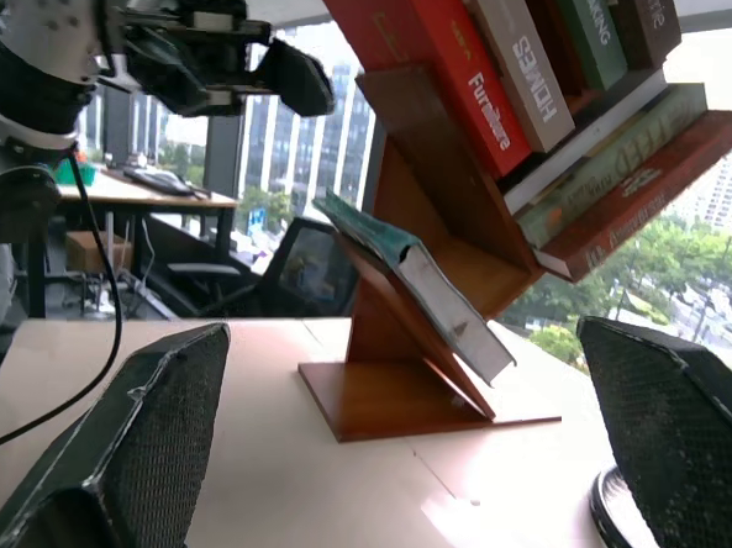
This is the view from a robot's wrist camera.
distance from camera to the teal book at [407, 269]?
33.0 cm.
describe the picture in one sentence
A slanted wooden bookshelf holding several books stands on a table in an office with big windows, with part of a robot arm at the upper left.
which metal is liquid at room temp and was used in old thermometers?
Mercury
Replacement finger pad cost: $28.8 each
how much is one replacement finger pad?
$28.8 each
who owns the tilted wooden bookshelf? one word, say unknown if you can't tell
Unknown
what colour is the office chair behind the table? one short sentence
The office chair is black.
